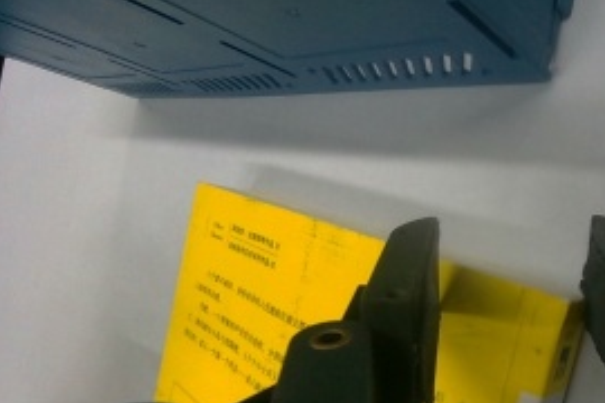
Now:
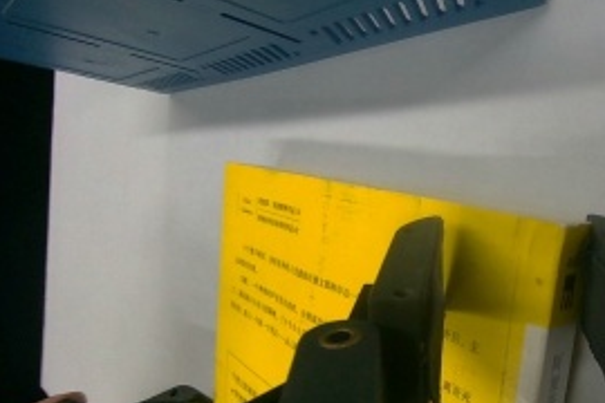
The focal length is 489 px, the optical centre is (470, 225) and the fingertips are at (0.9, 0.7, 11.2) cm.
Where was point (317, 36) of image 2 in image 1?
[314, 74]
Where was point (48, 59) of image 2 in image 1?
[7, 48]
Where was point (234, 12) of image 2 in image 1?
[233, 41]
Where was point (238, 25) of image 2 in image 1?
[234, 53]
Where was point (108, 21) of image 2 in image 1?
[92, 28]
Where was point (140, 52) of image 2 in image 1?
[118, 59]
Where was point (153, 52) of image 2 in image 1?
[134, 61]
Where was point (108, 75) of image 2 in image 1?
[75, 72]
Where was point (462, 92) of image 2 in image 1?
[457, 151]
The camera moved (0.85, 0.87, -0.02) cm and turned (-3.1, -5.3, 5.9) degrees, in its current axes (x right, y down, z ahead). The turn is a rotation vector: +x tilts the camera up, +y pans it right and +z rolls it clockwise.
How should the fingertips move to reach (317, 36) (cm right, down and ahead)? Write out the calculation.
Match in image 1: (314, 74)
Lens distortion: small
With the camera's turn undone = (314, 74) rotated by (3.1, 5.3, -5.9) degrees = (345, 63)
Shift in x = 345 - 317 = 28 px
Pixels from centre = 345 - 470 = -125 px
Depth = (focal length × move right - pixels from centre × move ahead) / shift = (489 × 0.85 - (-125) × (-0.02)) / 28 = (415.65 - 2.5) / 28 = 413.15 / 28 = 14.8 cm
Right of the camera = (x - centre x) × depth / focal length = (317 - 470) × 14.8 / 489 = -4.6 cm
Down from the camera = (y - centre y) × depth / focal length = (36 - 225) × 14.8 / 489 = -5.7 cm
Offset = (right, down, depth) - fingertips = (-4.6, -5.7, 14.8) - (0.9, 0.7, 11.2) = (-5.5, -6.4, 3.6) cm
Would closing now pinch that exact spot? no
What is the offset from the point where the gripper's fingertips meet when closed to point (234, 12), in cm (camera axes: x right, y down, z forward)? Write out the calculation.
Match in image 1: (233, 41)
Lens distortion: small
With the camera's turn undone = (233, 41) rotated by (3.1, 5.3, -5.9) degrees = (264, 41)
Shift in x = 264 - 234 = 30 px
Pixels from centre = 264 - 470 = -206 px
Depth = (focal length × move right - pixels from centre × move ahead) / shift = (489 × 0.85 - (-206) × (-0.02)) / 30 = (415.65 - 4.12) / 30 = 411.53 / 30 = 13.7 cm
Right of the camera = (x - centre x) × depth / focal length = (234 - 470) × 13.7 / 489 = -6.6 cm
Down from the camera = (y - centre y) × depth / focal length = (12 - 225) × 13.7 / 489 = -6.0 cm
Offset = (right, down, depth) - fingertips = (-6.6, -6.0, 13.7) - (0.9, 0.7, 11.2) = (-7.5, -6.7, 2.5) cm
Would closing now pinch that exact spot? no
